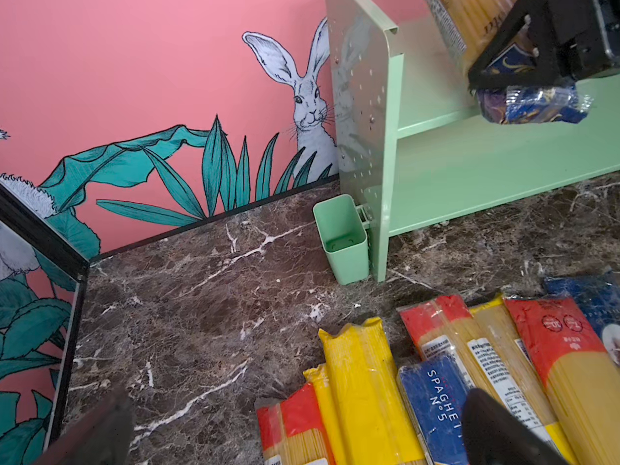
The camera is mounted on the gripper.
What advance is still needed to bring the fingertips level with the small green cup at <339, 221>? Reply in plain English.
Approx. 15.8 inches.
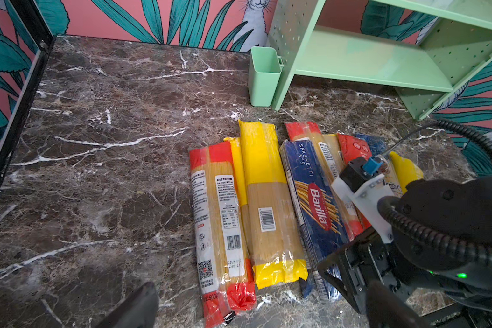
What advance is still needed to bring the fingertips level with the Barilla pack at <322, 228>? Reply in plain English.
Approx. 8.4 inches.
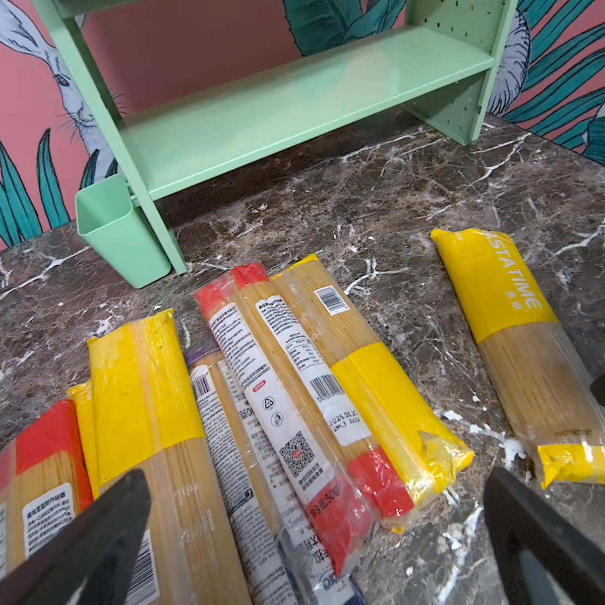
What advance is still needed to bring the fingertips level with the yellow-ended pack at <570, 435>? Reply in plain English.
Approx. 4.9 inches.
